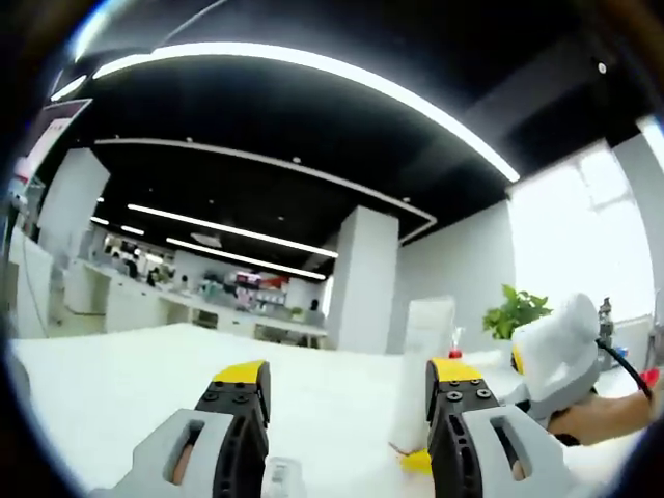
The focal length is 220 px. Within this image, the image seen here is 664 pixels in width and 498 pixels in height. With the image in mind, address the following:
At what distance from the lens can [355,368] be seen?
680mm

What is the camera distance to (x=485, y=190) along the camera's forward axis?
2446 millimetres

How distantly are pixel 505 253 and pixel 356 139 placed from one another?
221.3cm

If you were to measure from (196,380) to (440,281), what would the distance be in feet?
11.046

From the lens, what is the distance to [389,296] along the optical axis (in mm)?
3103

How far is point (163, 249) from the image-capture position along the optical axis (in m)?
4.269

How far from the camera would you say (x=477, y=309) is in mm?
2326

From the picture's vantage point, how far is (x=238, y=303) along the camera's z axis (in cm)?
464.9

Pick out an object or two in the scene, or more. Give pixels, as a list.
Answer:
- held tube (420, 363)

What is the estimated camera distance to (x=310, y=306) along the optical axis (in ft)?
16.407

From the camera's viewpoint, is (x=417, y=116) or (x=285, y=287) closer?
(x=417, y=116)

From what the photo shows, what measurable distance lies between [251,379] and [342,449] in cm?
19.6

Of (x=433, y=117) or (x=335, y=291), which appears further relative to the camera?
(x=335, y=291)

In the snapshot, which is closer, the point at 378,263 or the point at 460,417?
the point at 460,417

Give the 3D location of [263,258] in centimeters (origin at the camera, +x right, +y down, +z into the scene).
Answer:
(-195.1, -8.3, 515.6)

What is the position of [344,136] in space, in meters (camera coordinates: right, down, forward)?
(0.027, -1.427, 2.206)

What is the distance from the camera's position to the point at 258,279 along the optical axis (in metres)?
4.895

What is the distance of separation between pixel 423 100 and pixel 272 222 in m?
3.574
